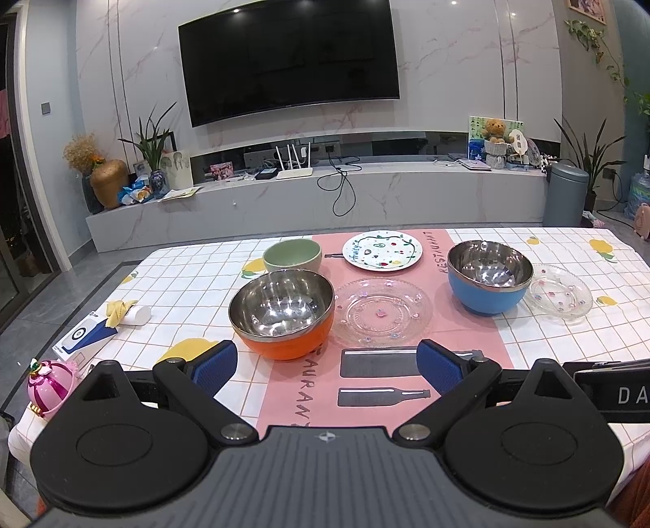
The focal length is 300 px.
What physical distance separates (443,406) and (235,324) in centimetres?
27.6

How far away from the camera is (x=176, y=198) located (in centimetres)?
154.8

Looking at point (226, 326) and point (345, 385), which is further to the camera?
point (226, 326)

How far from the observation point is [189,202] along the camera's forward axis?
5.120ft

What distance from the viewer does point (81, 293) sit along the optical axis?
52.54 inches

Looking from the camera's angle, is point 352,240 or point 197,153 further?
point 197,153

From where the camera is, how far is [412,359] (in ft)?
1.055

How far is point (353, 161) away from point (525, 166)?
1020 millimetres

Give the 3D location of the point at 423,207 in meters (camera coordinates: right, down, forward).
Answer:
(0.508, -0.333, 1.492)

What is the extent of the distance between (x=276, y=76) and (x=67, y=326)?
1.660 meters

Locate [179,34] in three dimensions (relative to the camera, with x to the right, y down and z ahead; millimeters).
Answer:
(-827, -1337, 1164)

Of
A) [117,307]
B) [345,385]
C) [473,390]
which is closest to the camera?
[473,390]

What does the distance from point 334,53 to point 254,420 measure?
62.40 inches

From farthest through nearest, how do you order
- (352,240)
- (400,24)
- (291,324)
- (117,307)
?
(400,24)
(352,240)
(117,307)
(291,324)

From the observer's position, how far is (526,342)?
31.0 cm

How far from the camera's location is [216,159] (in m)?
1.689

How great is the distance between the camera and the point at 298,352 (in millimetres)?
314

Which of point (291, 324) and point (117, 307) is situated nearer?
point (291, 324)

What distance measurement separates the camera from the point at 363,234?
578mm

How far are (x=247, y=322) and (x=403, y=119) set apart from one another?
60.94 inches

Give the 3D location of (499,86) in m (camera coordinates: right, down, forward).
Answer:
(0.997, -1.060, 1.285)

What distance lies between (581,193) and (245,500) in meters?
1.760

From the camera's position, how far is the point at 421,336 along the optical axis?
0.350m
